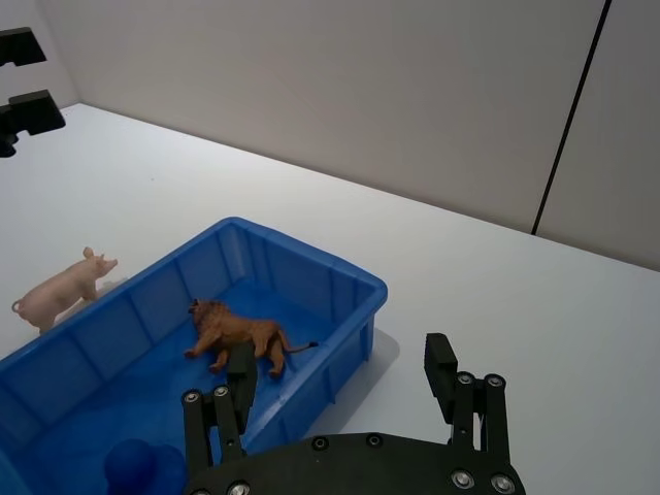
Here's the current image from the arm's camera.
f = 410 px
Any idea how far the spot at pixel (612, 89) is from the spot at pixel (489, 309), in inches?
Approximately 8.7 in.
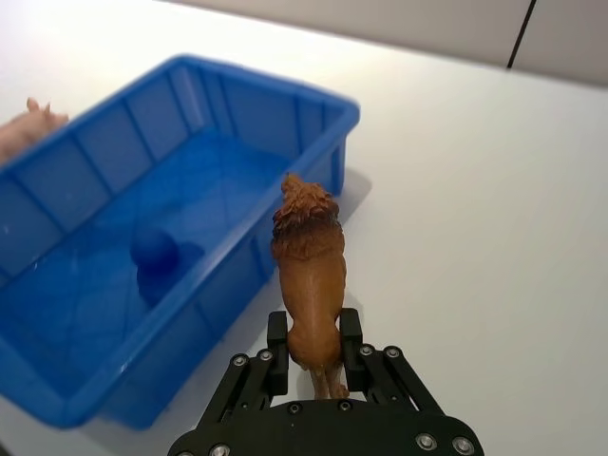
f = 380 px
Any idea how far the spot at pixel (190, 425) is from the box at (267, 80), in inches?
Approximately 9.4 in.
